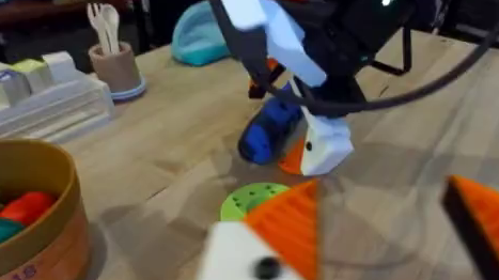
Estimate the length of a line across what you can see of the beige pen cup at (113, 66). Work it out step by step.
True span ≈ 5.6 cm
Edge pixels: (96, 72), (135, 60)
Span in pixels = √((135 - 96)² + (72 - 60)²) = 41 px
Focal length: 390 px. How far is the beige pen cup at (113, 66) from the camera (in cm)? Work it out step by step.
Depth = focal length · true span / span in pixels = 390 · 5.6 / 41 = 53.3 cm
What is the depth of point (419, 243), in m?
0.383
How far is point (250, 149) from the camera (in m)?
0.463
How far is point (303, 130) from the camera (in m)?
0.535
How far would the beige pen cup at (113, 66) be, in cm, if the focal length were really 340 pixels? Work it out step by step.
Depth = focal length · true span / span in pixels = 340 · 5.6 / 41 = 46.4 cm
